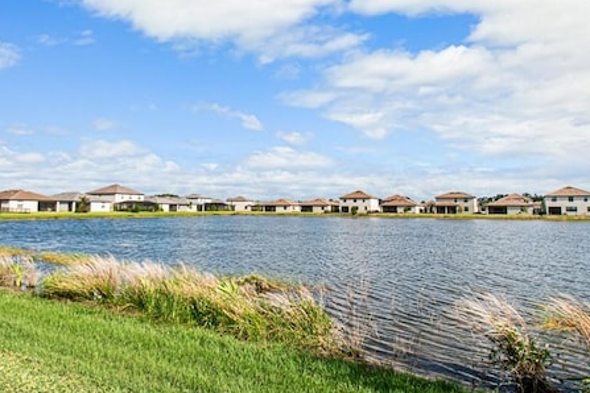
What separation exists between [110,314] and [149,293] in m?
1.14

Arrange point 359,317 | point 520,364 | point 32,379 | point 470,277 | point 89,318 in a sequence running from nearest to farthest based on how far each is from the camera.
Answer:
point 32,379 < point 520,364 < point 89,318 < point 359,317 < point 470,277

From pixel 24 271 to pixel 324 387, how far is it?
45.4 ft

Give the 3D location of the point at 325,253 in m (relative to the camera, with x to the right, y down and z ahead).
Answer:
(1.87, 3.66, 33.49)

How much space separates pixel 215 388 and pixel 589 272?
82.8ft

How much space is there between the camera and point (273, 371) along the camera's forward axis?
6.91 m

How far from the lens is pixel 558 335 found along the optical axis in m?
12.1

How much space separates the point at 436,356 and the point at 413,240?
3548 centimetres

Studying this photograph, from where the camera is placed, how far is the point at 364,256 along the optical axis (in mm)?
31364

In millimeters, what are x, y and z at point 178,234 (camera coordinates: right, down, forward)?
(-11848, 3854, 52050)

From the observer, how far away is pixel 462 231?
6053 centimetres

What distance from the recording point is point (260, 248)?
120 ft

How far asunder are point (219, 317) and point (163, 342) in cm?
223

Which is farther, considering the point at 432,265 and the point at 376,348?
the point at 432,265

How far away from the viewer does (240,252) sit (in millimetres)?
33730

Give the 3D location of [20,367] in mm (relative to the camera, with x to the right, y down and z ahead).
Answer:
(-3385, 2114, 6191)

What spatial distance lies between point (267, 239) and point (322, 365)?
38343 millimetres

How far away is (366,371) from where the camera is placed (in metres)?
7.38

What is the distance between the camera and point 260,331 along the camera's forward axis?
9.45 meters

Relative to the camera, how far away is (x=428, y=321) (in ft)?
46.2

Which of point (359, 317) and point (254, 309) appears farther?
point (359, 317)

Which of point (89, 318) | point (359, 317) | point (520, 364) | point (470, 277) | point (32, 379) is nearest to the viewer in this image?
point (32, 379)

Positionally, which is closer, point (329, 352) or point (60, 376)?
point (60, 376)
